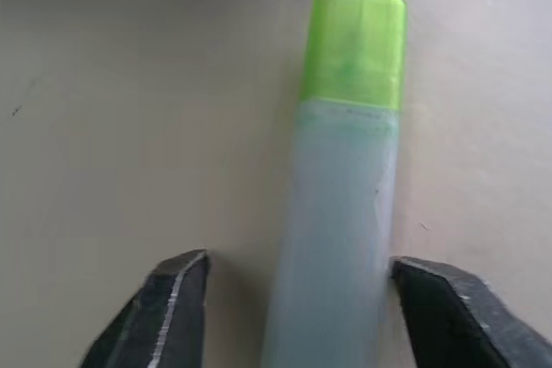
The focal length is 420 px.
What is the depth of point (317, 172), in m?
0.096
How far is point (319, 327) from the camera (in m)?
0.090
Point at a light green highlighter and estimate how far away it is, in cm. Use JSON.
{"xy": [328, 300], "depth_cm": 9.1}
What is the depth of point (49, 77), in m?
0.121
